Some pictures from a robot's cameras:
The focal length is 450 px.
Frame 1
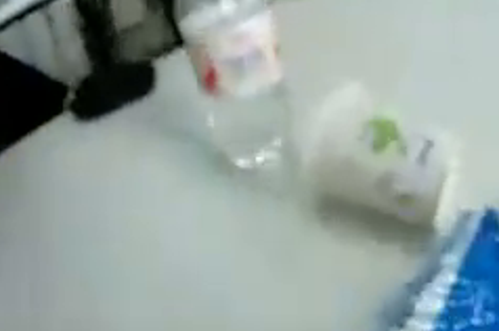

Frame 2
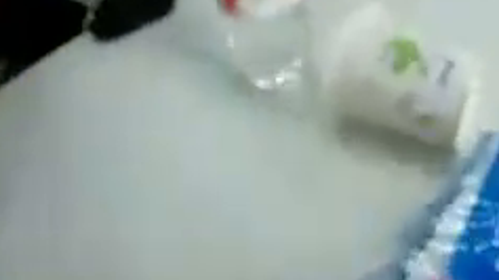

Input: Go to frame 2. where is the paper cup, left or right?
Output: right
